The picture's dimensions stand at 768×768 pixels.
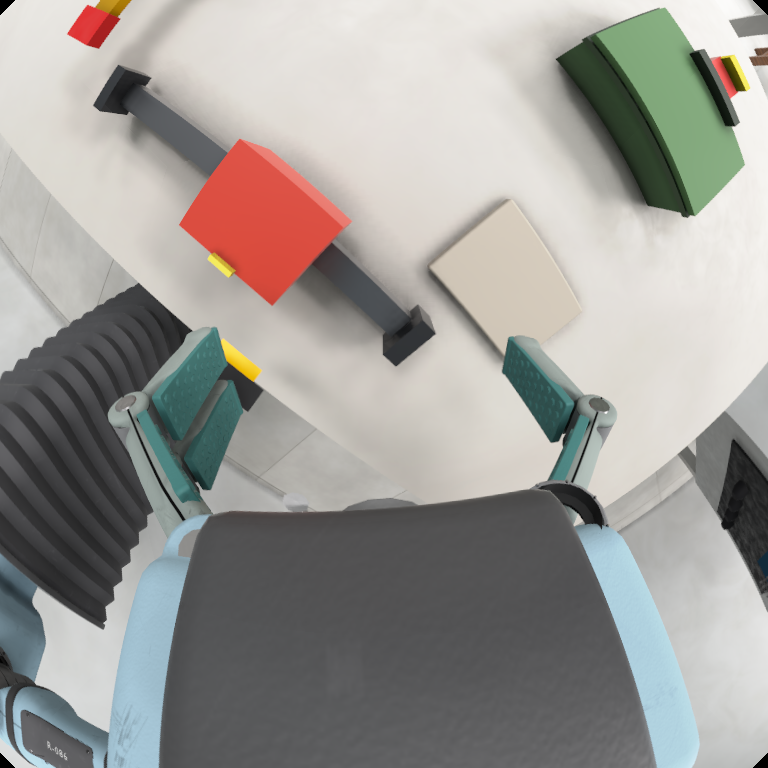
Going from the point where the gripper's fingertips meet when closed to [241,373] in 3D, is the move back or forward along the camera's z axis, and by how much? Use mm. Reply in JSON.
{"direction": "forward", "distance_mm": 19}

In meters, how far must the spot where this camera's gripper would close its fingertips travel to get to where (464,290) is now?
0.18

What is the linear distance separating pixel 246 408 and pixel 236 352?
32 millimetres

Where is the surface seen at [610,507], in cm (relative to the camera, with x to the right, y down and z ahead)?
(170.9, 93.2, 187.6)

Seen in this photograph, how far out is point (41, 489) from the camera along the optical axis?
0.781 feet

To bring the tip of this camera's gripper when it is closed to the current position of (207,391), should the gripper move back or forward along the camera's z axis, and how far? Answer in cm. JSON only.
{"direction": "back", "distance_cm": 2.5}

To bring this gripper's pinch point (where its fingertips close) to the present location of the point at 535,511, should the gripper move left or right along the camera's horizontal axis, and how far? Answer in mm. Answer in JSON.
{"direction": "right", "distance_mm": 18}

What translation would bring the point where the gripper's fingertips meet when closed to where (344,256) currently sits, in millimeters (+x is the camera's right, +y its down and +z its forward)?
(-24, -91, 105)

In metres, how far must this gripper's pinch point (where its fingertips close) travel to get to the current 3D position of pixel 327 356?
0.20

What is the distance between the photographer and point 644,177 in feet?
0.64

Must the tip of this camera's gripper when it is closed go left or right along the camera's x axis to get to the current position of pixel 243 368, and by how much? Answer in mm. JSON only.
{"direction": "left", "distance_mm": 69}

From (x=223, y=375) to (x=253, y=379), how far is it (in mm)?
20

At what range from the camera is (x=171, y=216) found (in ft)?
0.79

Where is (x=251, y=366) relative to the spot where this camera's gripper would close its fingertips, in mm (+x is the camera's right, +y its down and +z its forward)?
(-65, 0, 32)

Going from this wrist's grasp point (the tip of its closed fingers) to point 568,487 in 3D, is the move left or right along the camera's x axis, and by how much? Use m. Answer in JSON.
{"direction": "right", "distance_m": 0.039}

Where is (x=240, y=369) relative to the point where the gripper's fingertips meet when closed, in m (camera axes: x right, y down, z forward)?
(-0.071, 0.002, 0.029)

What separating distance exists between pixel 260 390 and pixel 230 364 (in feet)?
0.07

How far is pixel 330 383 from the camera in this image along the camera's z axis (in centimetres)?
34.6

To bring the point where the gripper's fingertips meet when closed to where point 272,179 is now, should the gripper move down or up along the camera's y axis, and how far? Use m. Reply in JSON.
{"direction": "up", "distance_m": 0.112}

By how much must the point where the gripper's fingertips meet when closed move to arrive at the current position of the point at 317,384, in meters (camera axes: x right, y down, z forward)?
(-0.066, 0.010, 0.215)
